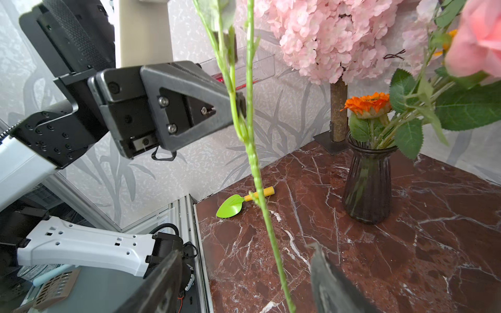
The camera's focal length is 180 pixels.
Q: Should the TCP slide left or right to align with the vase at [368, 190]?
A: right
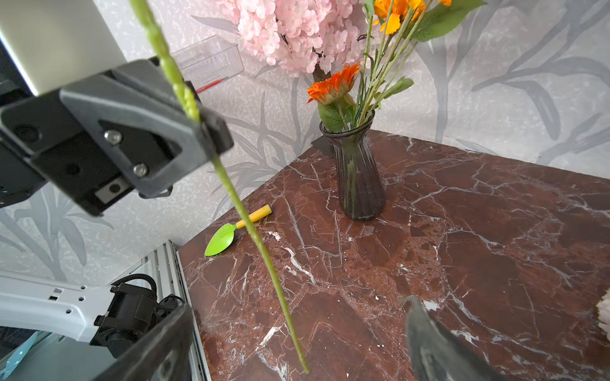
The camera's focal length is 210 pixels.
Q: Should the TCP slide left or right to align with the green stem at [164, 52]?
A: left
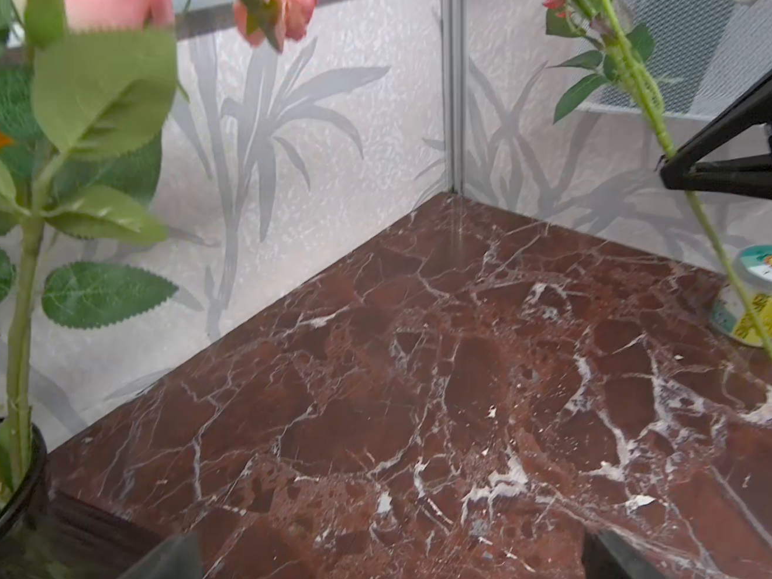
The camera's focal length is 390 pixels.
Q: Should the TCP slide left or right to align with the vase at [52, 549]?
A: left
